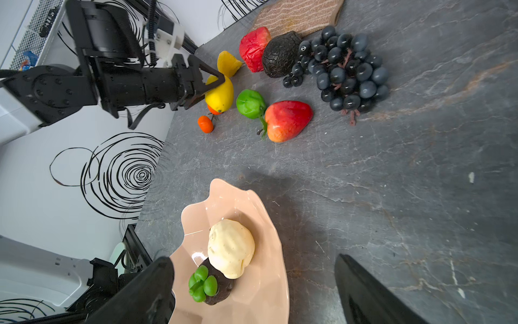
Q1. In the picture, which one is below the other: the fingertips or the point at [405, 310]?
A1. The point at [405, 310]

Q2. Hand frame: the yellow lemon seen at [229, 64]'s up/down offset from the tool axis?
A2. Up by 8.5 cm

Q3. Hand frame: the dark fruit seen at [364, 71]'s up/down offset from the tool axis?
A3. Up by 8.0 cm

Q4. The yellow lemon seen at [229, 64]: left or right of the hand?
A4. Left

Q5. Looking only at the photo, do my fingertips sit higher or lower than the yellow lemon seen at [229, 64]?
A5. Lower

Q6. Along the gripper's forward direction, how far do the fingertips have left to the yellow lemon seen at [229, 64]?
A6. 43.7 cm

